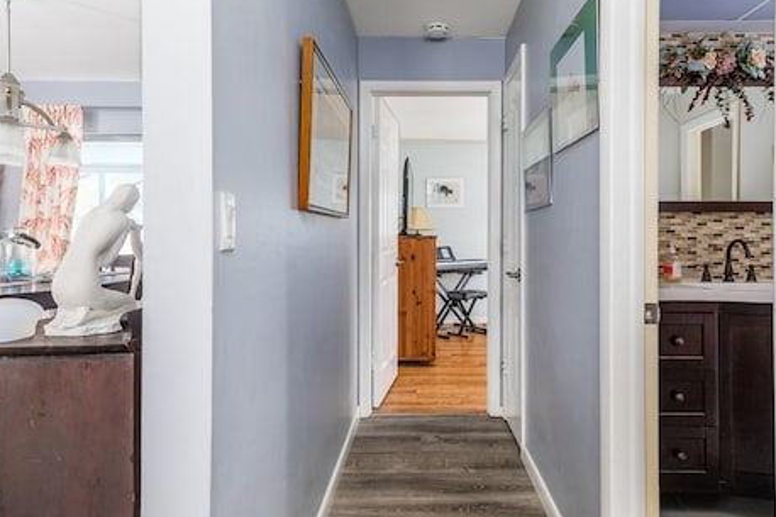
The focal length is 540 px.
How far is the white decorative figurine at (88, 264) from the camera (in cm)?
106.1
